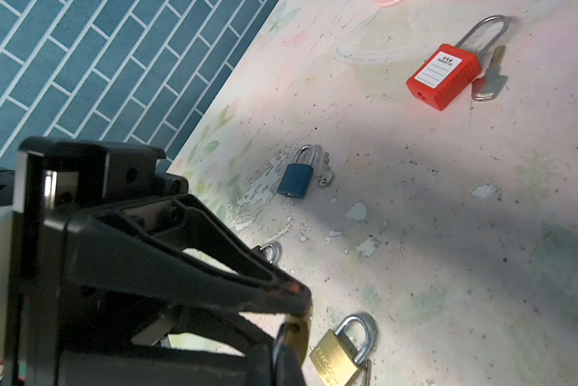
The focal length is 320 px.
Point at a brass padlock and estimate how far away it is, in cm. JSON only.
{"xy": [336, 364], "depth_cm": 23.3}
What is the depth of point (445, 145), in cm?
26.6
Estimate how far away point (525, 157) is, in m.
0.220
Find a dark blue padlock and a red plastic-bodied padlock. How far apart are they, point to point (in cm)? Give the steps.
Dark blue padlock: at (298, 173), depth ≈ 35.9 cm
Red plastic-bodied padlock: at (449, 70), depth ≈ 27.2 cm
Offset in the image plane ≈ 14.5 cm
Depth offset = 35.9 − 27.2 = 8.7 cm
Total distance = √(offset in the image plane² + depth offset²) = √(14.5² + 8.7²) = 16.9 cm
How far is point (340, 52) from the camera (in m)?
0.439
